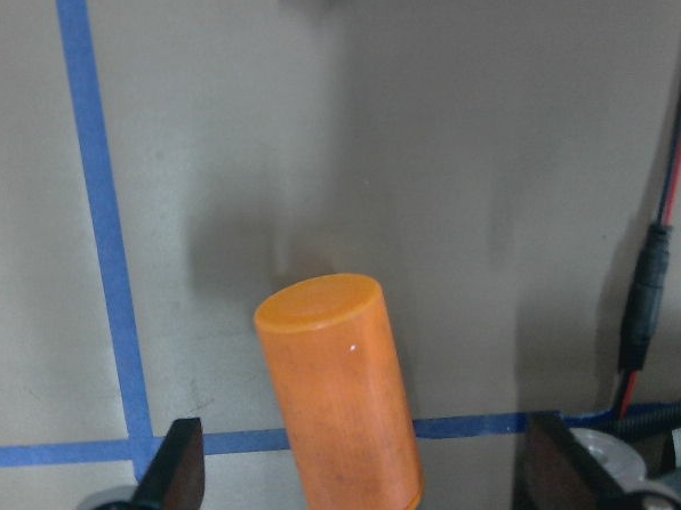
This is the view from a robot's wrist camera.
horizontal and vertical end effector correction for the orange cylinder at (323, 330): 1.1 centimetres to the left / 2.7 centimetres up
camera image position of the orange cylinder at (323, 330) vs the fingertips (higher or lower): higher
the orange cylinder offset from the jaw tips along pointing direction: 1.1 centimetres
